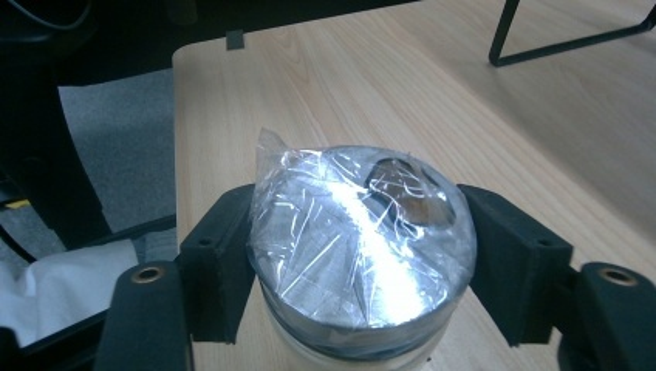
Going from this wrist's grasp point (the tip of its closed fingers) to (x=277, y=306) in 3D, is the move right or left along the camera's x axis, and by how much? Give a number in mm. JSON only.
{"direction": "left", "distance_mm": 20}

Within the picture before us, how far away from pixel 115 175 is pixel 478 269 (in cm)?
137.9

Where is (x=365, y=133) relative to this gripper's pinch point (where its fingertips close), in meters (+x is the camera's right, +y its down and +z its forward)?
(0.028, -0.057, 0.211)

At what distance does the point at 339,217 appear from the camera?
0.274 ft

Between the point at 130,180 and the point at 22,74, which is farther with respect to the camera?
the point at 130,180

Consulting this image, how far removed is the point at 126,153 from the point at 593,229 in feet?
4.696

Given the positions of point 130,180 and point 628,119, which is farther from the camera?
point 130,180

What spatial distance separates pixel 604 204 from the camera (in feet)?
0.825

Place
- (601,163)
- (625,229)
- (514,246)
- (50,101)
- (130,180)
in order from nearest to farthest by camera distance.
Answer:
(514,246), (625,229), (601,163), (50,101), (130,180)

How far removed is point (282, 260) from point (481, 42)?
46.6 cm

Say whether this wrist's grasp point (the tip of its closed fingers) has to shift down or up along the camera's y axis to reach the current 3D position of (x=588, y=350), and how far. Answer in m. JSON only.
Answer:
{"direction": "down", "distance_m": 0.023}

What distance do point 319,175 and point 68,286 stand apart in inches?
10.82

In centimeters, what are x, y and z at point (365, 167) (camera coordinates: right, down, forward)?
(1.0, -0.5, 9.2)

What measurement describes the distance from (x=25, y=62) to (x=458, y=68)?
0.421 metres

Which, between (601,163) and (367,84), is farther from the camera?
(367,84)

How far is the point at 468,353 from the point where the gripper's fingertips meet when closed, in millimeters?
138

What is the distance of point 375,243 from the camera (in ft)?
0.260

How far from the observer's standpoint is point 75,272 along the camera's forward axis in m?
0.270

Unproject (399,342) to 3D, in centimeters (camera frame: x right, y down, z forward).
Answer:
(1.5, 3.4, 7.2)

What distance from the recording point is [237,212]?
84 mm

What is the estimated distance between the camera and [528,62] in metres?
0.398

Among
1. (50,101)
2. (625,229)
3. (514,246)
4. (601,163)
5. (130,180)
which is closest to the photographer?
(514,246)

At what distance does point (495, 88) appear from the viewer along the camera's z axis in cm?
36.4

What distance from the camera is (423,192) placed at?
0.289 ft

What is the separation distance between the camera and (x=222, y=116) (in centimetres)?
35.7

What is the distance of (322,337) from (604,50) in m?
0.515

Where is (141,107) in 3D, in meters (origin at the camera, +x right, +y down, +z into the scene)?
(-0.839, -0.355, 1.511)
